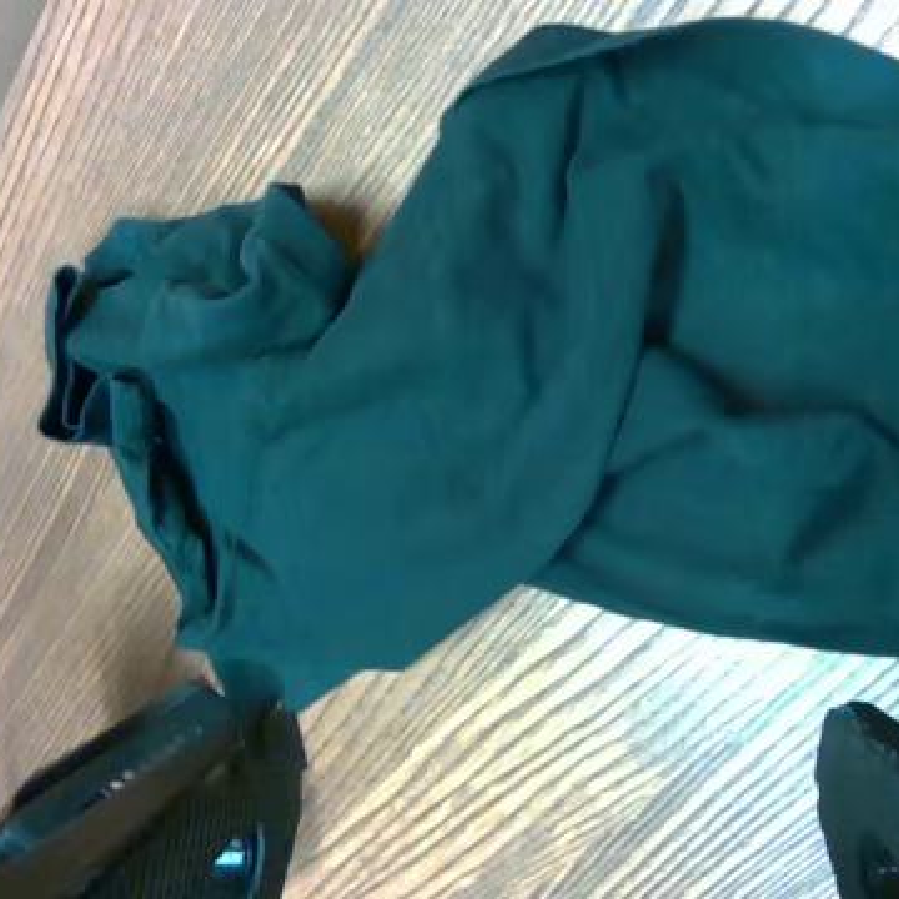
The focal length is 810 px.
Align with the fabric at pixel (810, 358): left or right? right
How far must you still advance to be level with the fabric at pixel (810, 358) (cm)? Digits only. 17.0
